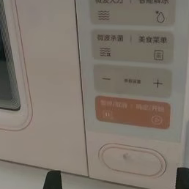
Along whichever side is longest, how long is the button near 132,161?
approximately 2 inches

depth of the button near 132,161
approximately 10 inches

